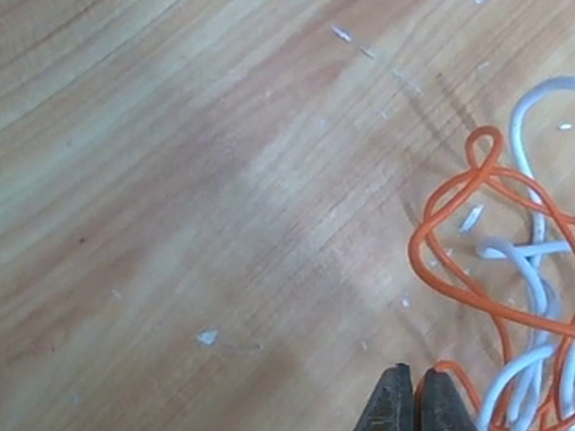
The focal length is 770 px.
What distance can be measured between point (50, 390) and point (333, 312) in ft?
0.199

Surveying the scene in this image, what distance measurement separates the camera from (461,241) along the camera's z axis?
18.8 cm

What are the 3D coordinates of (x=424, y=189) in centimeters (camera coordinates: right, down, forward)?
(3.3, -0.6, 18.4)

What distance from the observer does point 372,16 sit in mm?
180

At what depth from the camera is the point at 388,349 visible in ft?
0.594

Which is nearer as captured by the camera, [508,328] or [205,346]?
[205,346]

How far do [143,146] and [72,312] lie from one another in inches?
1.40

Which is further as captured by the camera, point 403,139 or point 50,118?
point 403,139

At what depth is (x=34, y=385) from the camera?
0.156 metres

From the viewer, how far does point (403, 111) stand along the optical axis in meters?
0.182

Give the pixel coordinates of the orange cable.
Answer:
(440, 228)

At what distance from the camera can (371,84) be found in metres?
0.180

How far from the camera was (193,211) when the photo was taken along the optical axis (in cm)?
16.6

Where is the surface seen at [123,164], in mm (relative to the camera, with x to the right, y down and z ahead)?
(-31, -10, 162)

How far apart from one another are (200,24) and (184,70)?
10 millimetres

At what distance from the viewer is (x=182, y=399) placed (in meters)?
0.165

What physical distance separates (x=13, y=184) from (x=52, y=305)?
0.078 ft

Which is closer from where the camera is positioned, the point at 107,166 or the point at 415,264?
the point at 107,166
